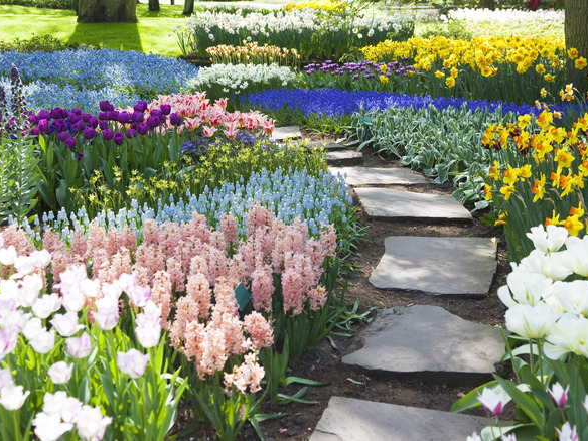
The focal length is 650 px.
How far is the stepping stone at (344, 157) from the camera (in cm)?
606.6
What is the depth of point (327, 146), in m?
6.479
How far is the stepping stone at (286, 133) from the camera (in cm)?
700.8
